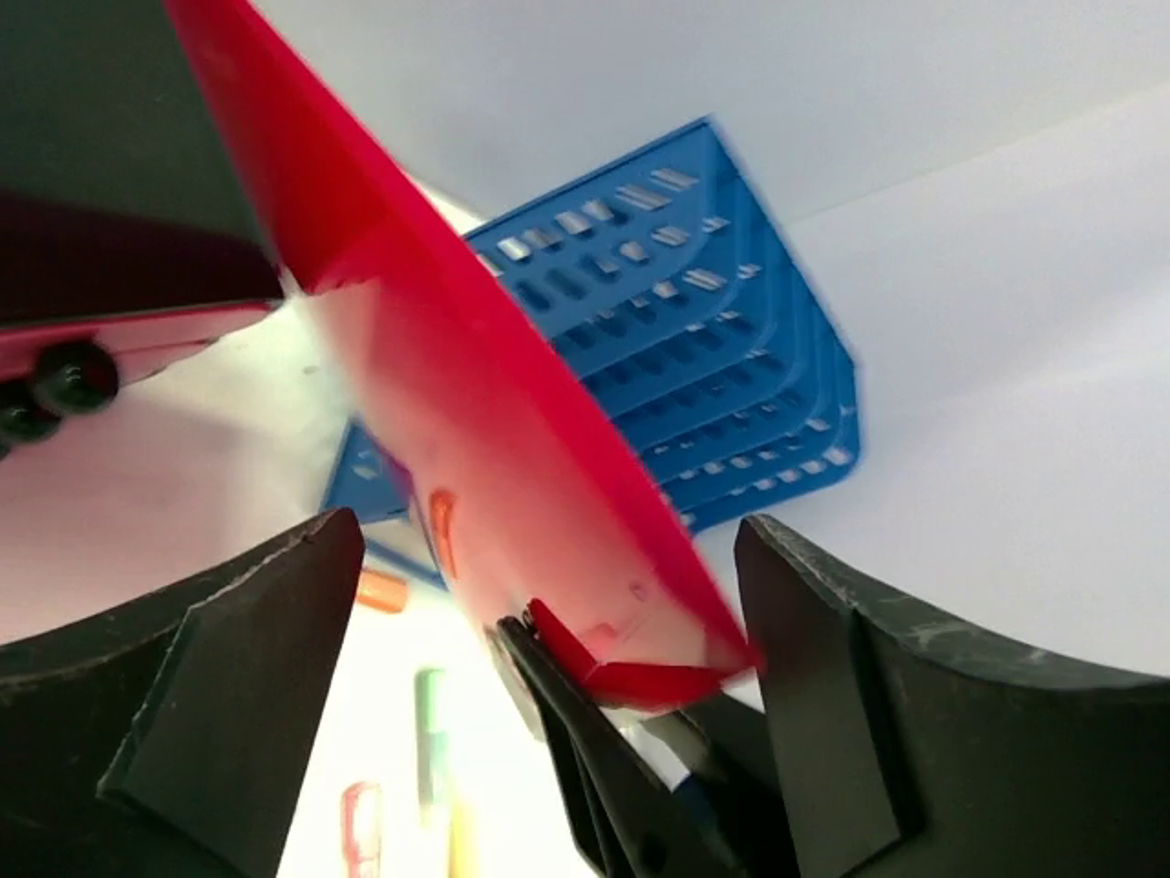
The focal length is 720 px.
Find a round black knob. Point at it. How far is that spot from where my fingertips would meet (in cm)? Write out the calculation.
Where the fingertips would meet: at (545, 526), depth ≈ 14.9 cm
Round black knob: at (75, 375), depth ≈ 26.6 cm
Forward = object depth - fingertip depth = 26.6 - 14.9 = 11.7 cm
Right of the fingertips ≈ -18.0 cm
Down from the fingertips ≈ -4.3 cm
Straight-line distance = sqrt(forward^2 + right^2 + down^2) = sqrt(11.7^2 + (-18.0)^2 + (-4.3)^2) = 21.9 cm
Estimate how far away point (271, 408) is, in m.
0.510
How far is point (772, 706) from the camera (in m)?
0.124
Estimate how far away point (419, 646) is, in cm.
57.5
